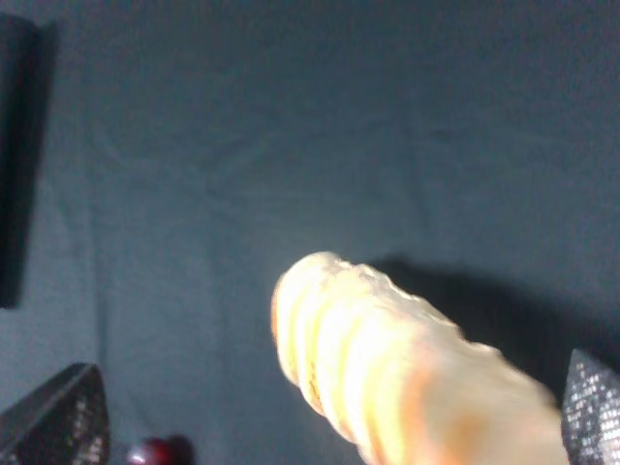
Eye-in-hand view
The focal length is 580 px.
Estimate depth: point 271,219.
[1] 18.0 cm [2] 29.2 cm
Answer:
[2]
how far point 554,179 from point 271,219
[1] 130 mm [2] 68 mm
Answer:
[1]
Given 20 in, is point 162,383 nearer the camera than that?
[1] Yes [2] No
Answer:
[1]
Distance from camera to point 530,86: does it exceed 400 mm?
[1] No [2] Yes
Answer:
[1]
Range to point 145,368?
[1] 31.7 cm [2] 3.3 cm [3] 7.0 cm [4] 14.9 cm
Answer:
[1]
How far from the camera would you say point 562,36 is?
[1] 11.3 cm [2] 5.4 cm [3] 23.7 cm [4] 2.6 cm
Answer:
[3]
